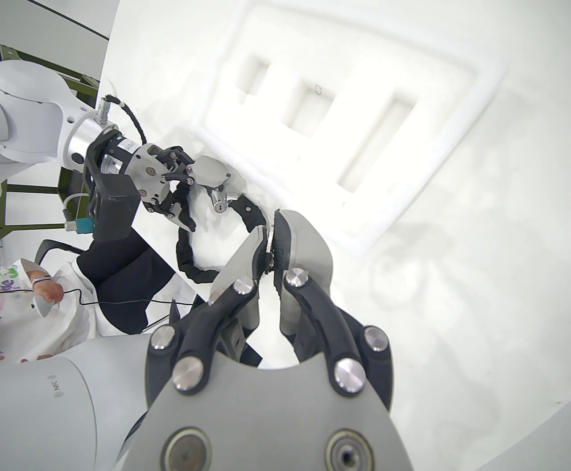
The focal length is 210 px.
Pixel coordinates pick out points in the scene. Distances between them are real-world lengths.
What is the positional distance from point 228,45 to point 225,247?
292 mm

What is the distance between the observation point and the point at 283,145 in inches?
10.02

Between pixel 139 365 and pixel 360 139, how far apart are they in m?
0.524

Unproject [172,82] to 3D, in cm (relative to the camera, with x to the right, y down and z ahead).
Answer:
(-19.4, -27.9, 39.3)

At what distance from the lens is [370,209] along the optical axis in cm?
21.2

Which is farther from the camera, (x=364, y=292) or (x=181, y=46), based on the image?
(x=181, y=46)

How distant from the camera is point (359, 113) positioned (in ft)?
0.690

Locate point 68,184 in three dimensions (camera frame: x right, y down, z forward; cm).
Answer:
(-115.9, -25.6, 115.5)

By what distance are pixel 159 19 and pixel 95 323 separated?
0.899 m

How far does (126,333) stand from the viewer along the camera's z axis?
770mm

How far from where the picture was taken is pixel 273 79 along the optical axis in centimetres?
25.5

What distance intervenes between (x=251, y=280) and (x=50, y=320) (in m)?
0.998

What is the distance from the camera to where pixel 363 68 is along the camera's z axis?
20.4 cm

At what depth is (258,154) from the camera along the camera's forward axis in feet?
0.890

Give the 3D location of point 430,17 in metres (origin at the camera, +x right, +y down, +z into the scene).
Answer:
(0.156, -0.213, 0.189)

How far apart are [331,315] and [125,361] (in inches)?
19.01

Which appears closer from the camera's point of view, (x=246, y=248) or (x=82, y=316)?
(x=246, y=248)

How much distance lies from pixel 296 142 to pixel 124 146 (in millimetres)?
211

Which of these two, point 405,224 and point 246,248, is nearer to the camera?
point 246,248

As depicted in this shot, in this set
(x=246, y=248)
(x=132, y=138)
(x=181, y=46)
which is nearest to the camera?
(x=246, y=248)

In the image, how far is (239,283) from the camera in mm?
88

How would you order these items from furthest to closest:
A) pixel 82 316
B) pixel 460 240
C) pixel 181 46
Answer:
pixel 82 316
pixel 181 46
pixel 460 240

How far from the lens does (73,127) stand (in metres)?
0.225
